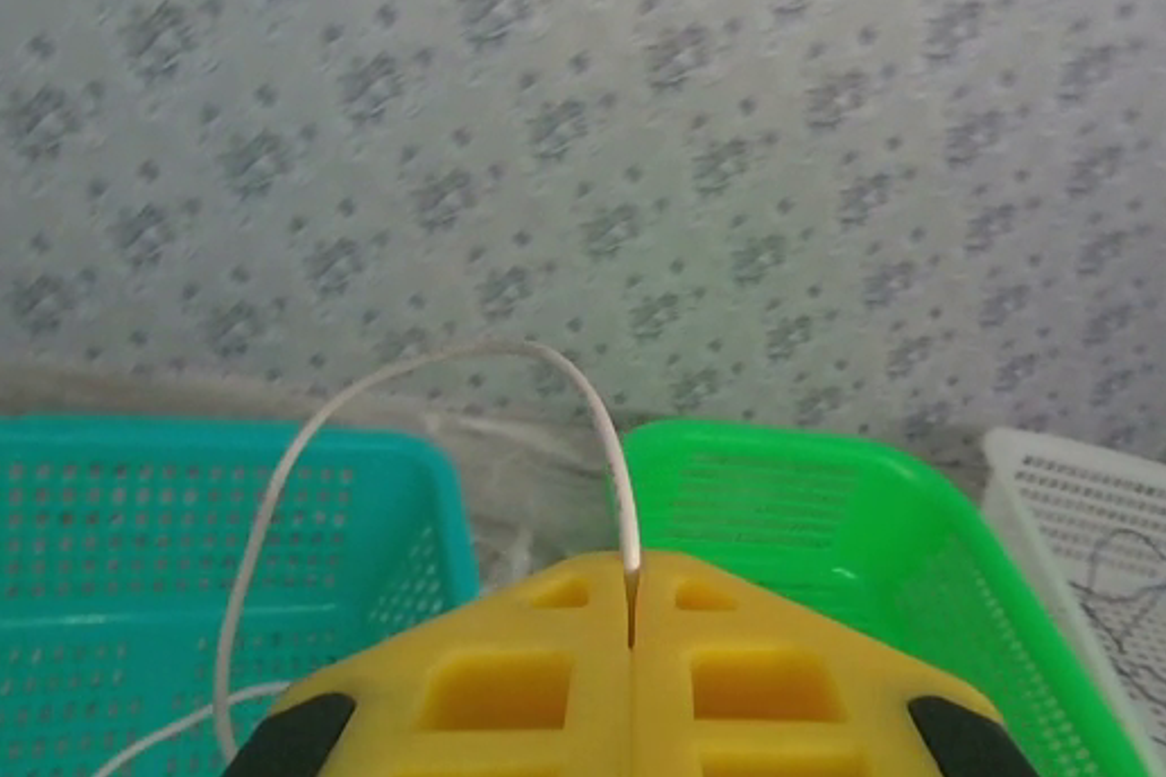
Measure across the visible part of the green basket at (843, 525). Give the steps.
Physical size ≈ 29.3 cm
Edges: (656, 423), (1106, 705)
Apparent size = √((1106 − 656)² + (705 − 423)²) = 531 px
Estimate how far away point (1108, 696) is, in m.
0.48
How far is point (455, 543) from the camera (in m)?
0.42
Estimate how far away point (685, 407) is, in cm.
72.5
